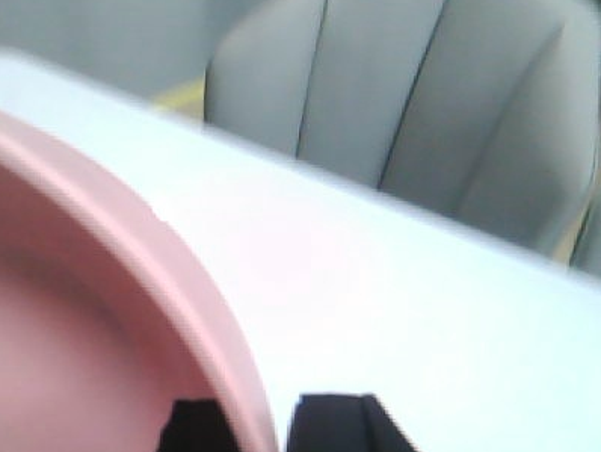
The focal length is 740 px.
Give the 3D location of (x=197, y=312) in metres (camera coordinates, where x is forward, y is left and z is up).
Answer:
(0.088, 0.012, -0.010)

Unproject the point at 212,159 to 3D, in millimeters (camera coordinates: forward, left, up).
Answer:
(720, 86, 65)

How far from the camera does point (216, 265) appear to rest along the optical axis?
577 mm

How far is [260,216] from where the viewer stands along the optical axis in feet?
2.120

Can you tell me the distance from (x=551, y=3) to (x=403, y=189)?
0.906 feet

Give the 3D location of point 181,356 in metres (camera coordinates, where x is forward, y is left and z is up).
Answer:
(0.126, 0.020, -0.022)

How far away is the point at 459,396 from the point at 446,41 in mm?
559

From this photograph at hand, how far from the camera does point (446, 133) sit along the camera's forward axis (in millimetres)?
935

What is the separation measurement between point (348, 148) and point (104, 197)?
3.000ft

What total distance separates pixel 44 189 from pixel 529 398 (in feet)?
1.549

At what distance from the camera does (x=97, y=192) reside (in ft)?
0.310

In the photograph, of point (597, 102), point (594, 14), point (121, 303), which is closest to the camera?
point (121, 303)

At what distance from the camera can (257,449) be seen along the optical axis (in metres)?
0.091

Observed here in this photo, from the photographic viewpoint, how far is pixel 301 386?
0.481 metres

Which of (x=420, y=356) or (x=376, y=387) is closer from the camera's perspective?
(x=376, y=387)

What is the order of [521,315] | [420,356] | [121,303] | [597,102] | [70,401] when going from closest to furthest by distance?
[121,303] → [70,401] → [420,356] → [521,315] → [597,102]

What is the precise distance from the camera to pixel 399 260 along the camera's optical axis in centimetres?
61.9

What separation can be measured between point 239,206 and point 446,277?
0.187m

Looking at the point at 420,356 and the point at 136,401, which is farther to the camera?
the point at 420,356

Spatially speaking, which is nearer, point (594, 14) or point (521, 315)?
point (521, 315)

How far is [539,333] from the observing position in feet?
1.860

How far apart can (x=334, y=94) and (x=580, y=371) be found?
21.33 inches

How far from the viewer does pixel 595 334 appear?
57.5 centimetres
